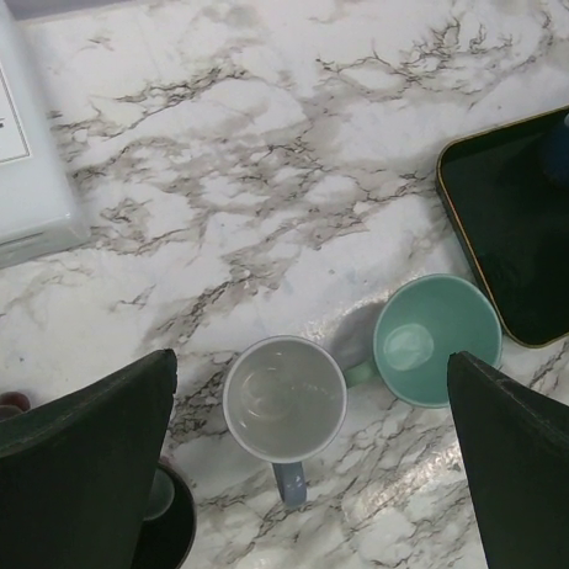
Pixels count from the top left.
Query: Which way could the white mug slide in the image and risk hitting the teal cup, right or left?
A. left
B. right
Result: B.
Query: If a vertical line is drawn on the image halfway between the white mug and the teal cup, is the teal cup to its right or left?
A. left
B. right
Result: B.
